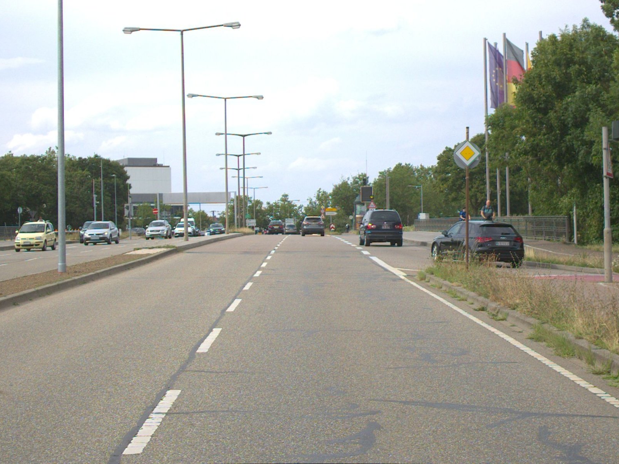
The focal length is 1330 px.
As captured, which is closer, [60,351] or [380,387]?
[380,387]

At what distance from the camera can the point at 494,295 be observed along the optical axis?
21564 mm

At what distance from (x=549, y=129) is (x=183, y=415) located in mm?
41876

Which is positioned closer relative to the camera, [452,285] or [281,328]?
[281,328]

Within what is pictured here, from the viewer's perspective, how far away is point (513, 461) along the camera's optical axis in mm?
8360

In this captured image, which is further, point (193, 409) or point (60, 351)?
point (60, 351)

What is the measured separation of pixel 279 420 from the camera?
9.86m

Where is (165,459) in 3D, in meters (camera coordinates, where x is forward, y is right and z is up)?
(8.29, -0.90, -1.42)

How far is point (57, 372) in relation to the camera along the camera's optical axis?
12.7 m

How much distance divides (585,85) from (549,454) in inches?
1649

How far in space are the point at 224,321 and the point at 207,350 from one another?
379 cm

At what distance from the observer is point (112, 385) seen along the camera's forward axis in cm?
1174

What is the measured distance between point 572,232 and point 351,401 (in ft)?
143

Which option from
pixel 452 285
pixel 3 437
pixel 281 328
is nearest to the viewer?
pixel 3 437

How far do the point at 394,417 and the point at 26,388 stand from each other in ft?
11.6

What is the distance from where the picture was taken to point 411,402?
10791mm

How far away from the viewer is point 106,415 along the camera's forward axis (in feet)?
32.9

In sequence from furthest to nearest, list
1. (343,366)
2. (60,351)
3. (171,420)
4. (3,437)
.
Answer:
(60,351), (343,366), (171,420), (3,437)

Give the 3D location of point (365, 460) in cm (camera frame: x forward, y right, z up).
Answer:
(838, 36, -143)

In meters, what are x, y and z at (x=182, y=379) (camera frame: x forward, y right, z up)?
(12.17, -1.17, -1.35)

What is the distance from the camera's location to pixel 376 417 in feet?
33.2

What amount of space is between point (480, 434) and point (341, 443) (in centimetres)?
109

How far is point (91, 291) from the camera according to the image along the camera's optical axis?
81.8ft
